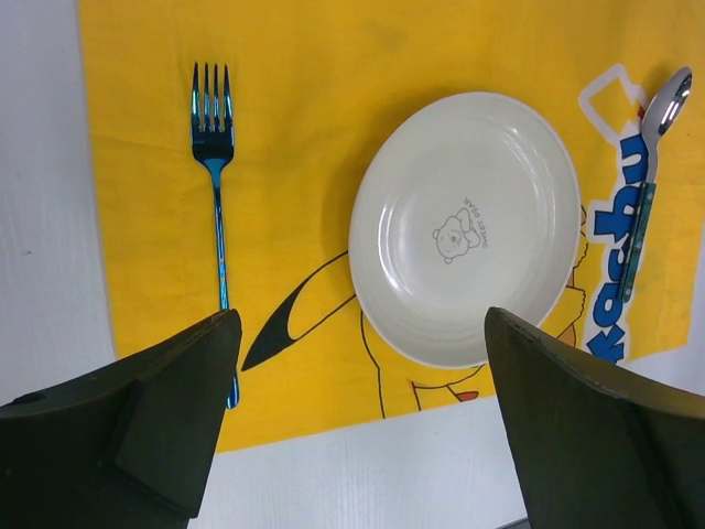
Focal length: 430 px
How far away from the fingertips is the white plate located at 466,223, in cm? 20.4 centimetres.
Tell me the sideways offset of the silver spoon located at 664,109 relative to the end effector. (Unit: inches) 10.4 inches right.
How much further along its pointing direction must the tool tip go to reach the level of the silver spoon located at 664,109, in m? 0.263 metres.
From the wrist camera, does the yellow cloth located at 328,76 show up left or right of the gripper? Left.
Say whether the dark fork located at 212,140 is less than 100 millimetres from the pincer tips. No.
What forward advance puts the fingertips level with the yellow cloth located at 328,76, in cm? 18.4 centimetres.
